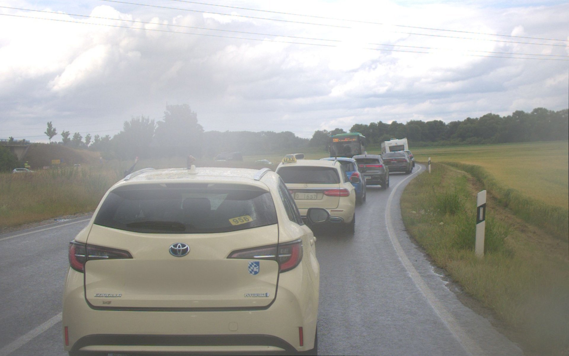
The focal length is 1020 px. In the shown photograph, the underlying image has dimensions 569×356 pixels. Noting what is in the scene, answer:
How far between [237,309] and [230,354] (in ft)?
0.90

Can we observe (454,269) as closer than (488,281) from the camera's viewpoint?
No

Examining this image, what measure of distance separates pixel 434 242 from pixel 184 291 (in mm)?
11141

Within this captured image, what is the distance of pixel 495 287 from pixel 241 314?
5704 millimetres

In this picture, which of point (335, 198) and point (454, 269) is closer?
point (454, 269)

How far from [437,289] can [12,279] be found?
5295mm

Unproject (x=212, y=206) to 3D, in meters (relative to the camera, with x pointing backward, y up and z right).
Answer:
(-6.88, -0.22, -0.48)

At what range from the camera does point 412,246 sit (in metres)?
17.6

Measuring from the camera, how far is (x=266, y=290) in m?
6.22

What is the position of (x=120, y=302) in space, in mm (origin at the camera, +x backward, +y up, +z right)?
(-6203, -778, -992)

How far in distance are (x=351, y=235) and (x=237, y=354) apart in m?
13.6

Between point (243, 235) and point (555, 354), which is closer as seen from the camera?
point (243, 235)

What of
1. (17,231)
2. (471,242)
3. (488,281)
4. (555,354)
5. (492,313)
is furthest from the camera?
(17,231)

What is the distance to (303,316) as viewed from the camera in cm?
628

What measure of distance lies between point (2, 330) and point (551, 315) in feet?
16.3

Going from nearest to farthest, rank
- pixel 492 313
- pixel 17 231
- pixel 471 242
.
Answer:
pixel 492 313
pixel 471 242
pixel 17 231

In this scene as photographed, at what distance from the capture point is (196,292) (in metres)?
6.28

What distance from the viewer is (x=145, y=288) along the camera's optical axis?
6.18 metres

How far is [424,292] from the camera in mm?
11722

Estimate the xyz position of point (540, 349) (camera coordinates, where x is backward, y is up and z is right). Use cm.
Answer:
(-797, -136, 202)

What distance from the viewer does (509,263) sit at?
45.9 ft

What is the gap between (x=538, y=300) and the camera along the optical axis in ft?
34.4

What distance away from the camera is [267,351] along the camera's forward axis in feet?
20.3
